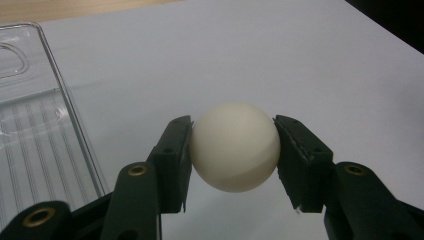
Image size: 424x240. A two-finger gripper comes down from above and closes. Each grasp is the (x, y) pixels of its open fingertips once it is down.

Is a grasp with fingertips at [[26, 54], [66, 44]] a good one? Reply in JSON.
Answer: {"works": true}

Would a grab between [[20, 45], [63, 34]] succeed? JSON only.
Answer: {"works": true}

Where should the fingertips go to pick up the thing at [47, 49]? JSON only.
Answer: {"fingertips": [[24, 50], [65, 39]]}

